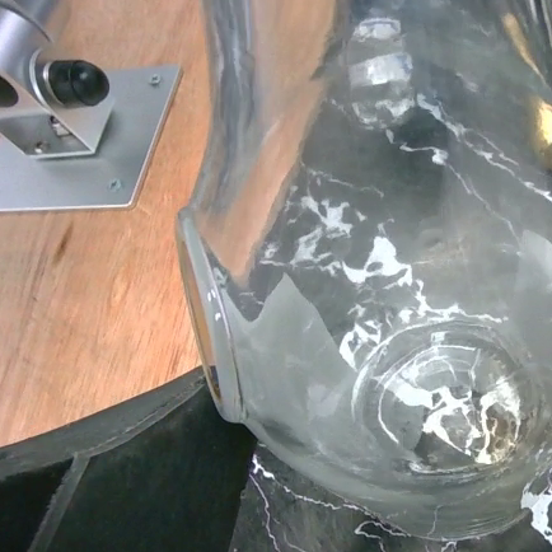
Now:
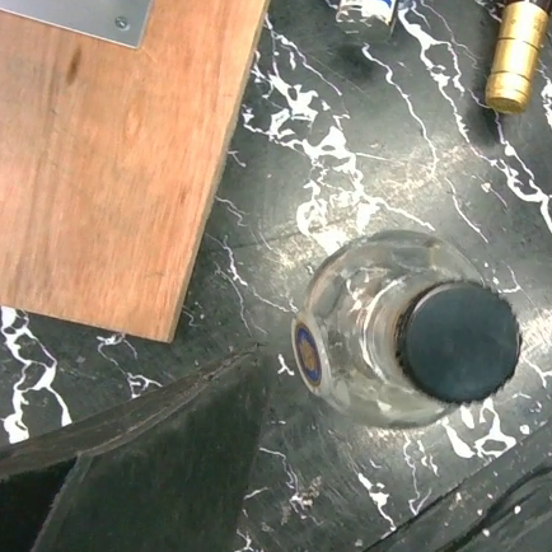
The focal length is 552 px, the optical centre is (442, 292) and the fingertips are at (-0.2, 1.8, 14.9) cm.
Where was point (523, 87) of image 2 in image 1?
out of view
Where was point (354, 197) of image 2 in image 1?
[418, 313]
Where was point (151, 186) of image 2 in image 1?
[136, 358]
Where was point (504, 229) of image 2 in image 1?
out of view
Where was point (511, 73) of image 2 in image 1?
out of view
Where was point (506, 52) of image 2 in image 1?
out of view
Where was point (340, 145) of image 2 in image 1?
[389, 258]
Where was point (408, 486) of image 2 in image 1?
out of view
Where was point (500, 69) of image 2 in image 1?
out of view
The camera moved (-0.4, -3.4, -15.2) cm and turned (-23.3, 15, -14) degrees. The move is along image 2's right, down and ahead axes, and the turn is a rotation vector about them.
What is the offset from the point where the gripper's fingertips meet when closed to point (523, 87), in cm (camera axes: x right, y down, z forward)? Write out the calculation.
Match in image 1: out of view, so can't triangulate
Estimated depth: about 34.4 cm
Right of the camera = (x - centre x) * depth / focal length = (523 - 442) * 34.4 / 552 = 5.0 cm
Down from the camera = (y - centre y) * depth / focal length = (87 - 292) * 34.4 / 552 = -12.8 cm
Offset = (right, down, depth) - fingertips = (5.0, -12.8, 34.4) - (-0.2, 1.8, 14.9) = (5.2, -14.6, 19.5) cm
Between the fingers? no
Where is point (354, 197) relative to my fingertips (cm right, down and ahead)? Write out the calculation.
Match in image 1: (418, 313)
Lens distortion: small
With the camera's turn undone = (418, 313) rotated by (23.3, -15, 14) degrees = (285, 48)
Parallax in y = 48 - 197 = -149 px
Pixels from centre = 48 - 292 = -244 px
Depth = (focal length * move down - pixels from centre * move ahead) / parallax = (552 * (-3.4) - (-244) * (-15.2)) / (-149) = (-1876.8 - 3708.8) / (-149) = -5585.6 / (-149) = 37.5 cm
Right of the camera = (x - centre x) * depth / focal length = (354 - 442) * 37.5 / 552 = -6.0 cm
Down from the camera = (y - centre y) * depth / focal length = (197 - 292) * 37.5 / 552 = -6.5 cm
Offset = (right, down, depth) - fingertips = (-6.0, -6.5, 37.5) - (-0.2, 1.8, 14.9) = (-5.8, -8.3, 22.6) cm
Between the fingers? no
